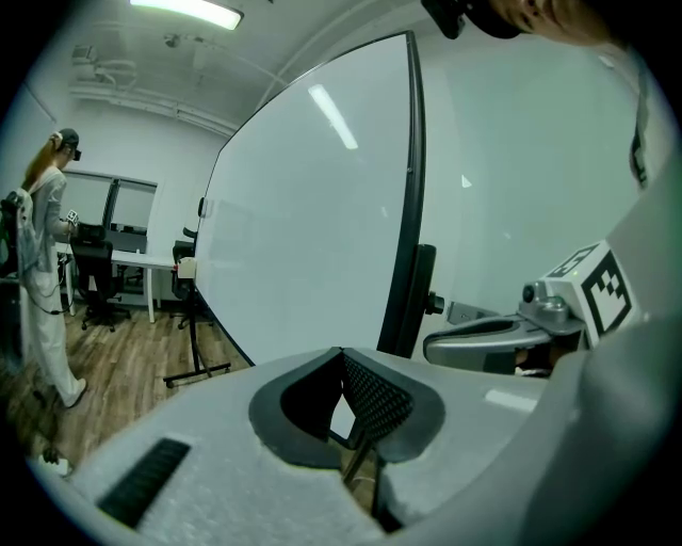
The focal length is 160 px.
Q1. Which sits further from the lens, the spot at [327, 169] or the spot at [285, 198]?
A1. The spot at [285, 198]

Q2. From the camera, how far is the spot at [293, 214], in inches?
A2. 11.7 inches

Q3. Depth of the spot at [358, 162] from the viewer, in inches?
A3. 7.7 inches

